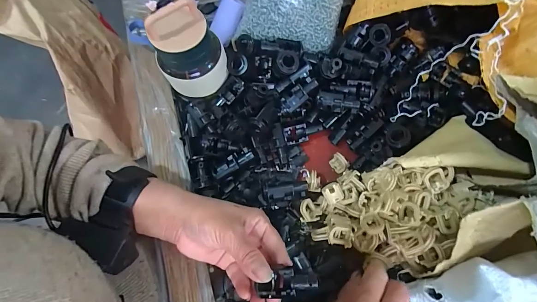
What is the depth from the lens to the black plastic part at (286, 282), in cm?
24.6
